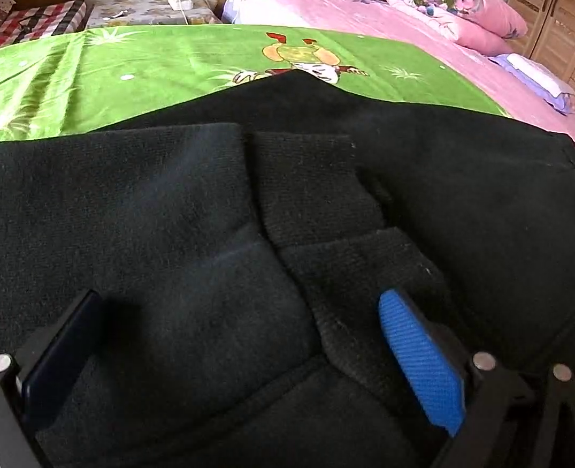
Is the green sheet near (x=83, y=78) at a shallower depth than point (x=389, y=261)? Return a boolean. false
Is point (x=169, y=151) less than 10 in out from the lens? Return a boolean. true
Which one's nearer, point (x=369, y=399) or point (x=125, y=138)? point (x=369, y=399)
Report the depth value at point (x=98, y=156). 4.7 in
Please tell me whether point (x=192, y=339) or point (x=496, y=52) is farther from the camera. point (x=496, y=52)
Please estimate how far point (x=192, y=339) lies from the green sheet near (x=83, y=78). 10.5 in
